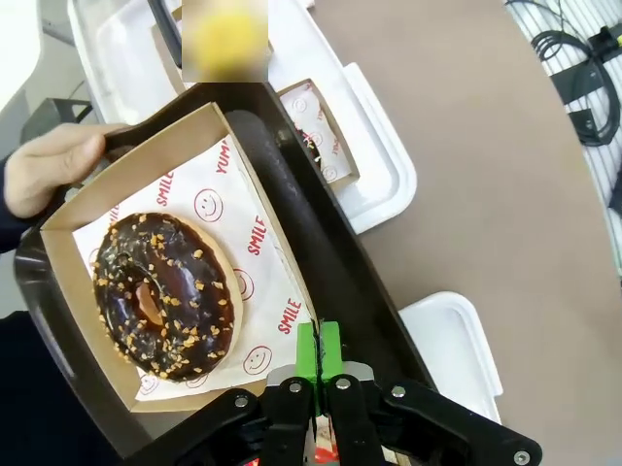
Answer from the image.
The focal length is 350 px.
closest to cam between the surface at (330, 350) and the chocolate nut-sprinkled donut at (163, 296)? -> the surface at (330, 350)
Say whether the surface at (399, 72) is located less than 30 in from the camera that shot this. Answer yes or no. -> yes
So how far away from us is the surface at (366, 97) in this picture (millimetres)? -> 376 mm
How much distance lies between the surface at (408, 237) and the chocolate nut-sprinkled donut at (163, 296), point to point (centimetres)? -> 32.4 cm
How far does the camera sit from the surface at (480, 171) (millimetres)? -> 395 mm
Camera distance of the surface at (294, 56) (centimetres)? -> 39.4 cm
